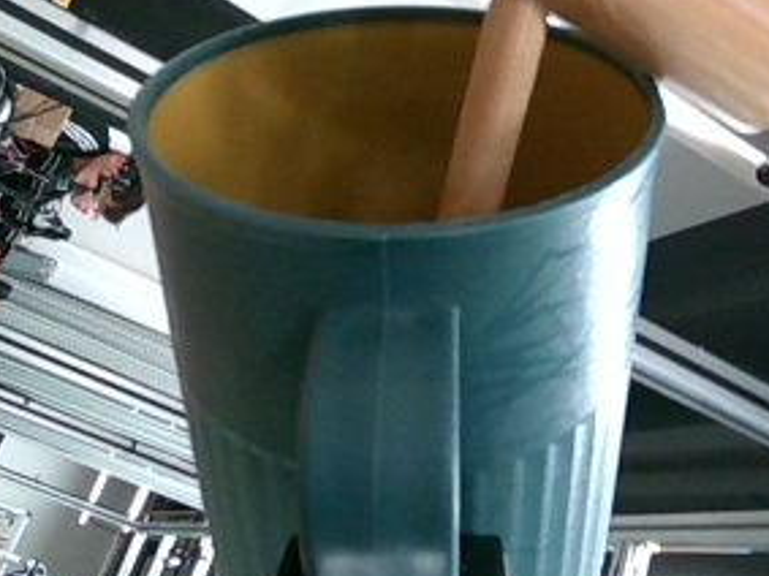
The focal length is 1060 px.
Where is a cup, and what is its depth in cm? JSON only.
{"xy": [406, 379], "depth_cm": 11.0}
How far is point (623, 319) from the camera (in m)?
0.14
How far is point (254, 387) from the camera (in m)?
0.13
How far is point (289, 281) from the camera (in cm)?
11.6
